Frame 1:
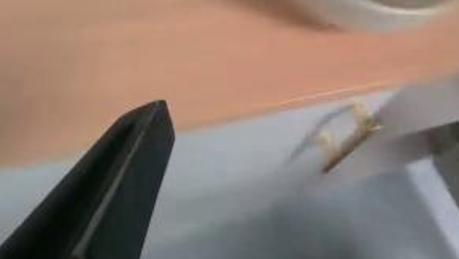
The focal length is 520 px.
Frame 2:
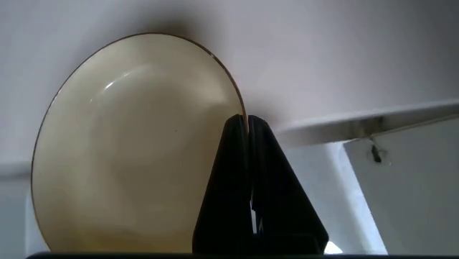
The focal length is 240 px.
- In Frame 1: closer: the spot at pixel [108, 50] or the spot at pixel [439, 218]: spot at pixel [108, 50]
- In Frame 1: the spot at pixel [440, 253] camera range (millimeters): 1080
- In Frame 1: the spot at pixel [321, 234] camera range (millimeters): 1056
